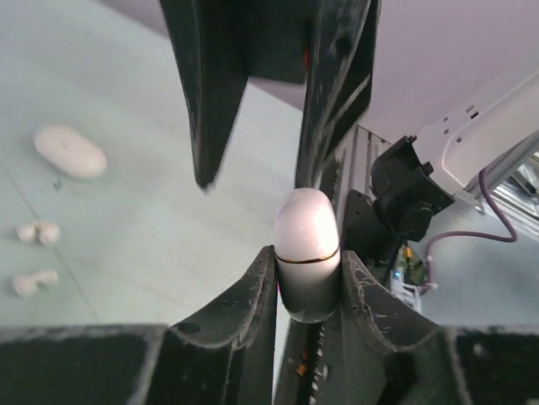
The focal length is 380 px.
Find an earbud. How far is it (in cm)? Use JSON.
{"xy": [307, 235], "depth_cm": 12.4}
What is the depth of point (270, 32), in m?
0.194
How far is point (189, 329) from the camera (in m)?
0.073
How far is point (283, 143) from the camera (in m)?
0.573
